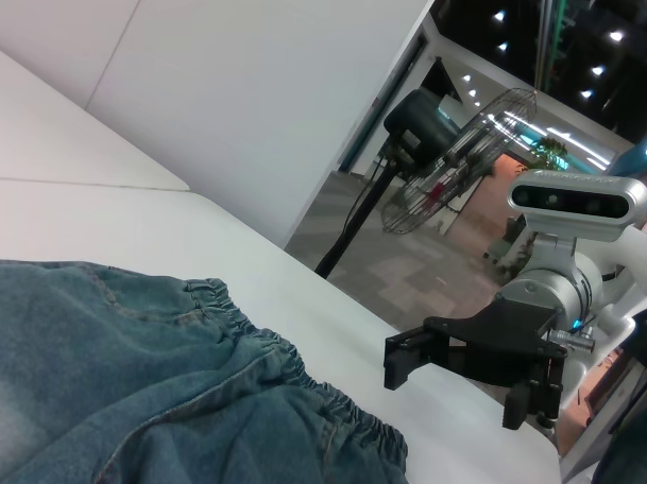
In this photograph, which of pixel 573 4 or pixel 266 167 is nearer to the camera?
pixel 266 167

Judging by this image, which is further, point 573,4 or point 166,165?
point 573,4

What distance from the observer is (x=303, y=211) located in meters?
0.931

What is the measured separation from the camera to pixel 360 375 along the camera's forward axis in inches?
24.55

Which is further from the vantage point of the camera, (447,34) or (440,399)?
(447,34)

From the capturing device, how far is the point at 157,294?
500 mm

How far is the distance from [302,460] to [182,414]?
3.34 inches

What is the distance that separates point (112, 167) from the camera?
78.0cm

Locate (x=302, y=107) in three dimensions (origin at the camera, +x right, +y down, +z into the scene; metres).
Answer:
(-0.030, -0.189, 0.910)

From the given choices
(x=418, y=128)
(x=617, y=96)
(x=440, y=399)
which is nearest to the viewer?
(x=440, y=399)

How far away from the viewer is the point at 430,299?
413.6cm

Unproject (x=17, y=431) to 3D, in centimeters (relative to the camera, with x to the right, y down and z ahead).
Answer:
(-14.5, 9.0, 31.0)

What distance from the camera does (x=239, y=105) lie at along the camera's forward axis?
3.044ft

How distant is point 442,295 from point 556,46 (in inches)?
101.35

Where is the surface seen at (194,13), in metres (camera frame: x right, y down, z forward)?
(-0.184, -0.328, 0.932)

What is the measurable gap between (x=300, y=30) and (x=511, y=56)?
18.189 ft

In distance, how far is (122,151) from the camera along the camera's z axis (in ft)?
2.858

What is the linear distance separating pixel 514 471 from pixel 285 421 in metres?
0.304

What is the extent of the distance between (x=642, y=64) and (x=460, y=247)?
7.013ft

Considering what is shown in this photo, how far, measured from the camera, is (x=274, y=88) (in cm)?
91.4

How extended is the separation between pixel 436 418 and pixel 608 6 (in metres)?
4.910

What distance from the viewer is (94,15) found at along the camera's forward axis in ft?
3.176

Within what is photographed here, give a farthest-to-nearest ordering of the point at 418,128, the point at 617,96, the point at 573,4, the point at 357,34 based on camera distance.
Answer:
the point at 617,96
the point at 573,4
the point at 418,128
the point at 357,34
